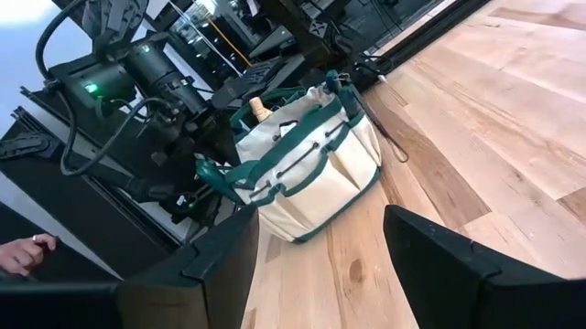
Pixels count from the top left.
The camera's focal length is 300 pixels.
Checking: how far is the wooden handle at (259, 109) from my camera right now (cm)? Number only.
45.9

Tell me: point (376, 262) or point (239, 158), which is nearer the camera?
point (376, 262)

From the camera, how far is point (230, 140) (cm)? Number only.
43.8

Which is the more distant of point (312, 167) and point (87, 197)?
point (87, 197)

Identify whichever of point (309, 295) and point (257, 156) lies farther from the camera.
point (257, 156)

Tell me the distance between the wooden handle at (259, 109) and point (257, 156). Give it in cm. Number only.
7.8

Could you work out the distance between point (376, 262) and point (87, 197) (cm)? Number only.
272.7

